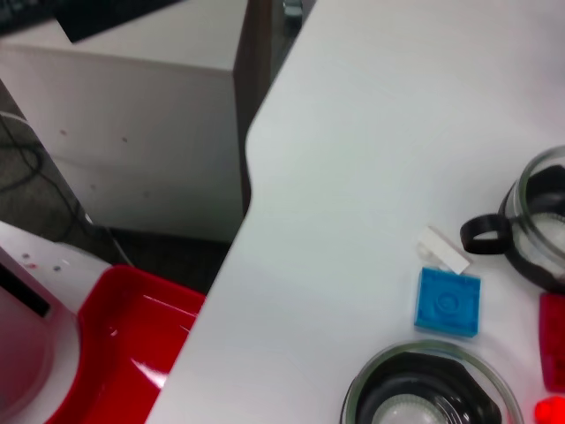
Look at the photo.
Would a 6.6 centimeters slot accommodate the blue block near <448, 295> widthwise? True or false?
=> True.
